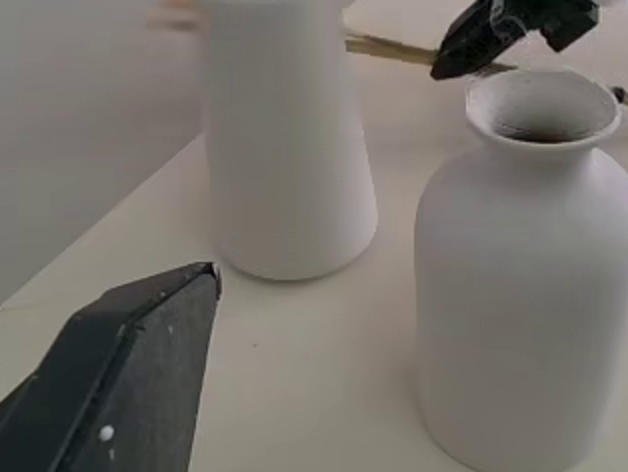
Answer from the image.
So how far is the spot at (567, 133) from the spot at (215, 55)?
1: 154 millimeters 2: 222 millimeters

1

Is the spot at (509, 103) located more distant from the camera compared to the spot at (369, 221)?
1: Yes 2: No

2

Estimate depth: the spot at (3, 295).
1: 218 millimeters 2: 745 millimeters 3: 403 millimeters 4: 118 millimeters

3

Report the depth value at the spot at (251, 183).
1: 356 millimeters 2: 509 millimeters

1

